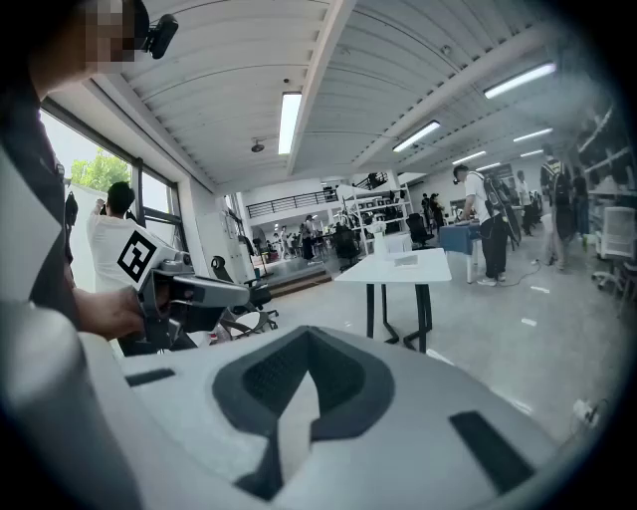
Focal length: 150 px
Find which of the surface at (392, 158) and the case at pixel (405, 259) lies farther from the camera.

surface at (392, 158)

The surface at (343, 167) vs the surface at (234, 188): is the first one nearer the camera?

no

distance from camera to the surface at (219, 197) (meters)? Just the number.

3.51

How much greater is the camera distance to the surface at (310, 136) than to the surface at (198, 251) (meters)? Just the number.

0.32

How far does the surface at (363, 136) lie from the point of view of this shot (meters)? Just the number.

2.65

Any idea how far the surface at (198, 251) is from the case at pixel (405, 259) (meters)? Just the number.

2.72

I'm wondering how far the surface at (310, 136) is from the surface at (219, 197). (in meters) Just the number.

2.78

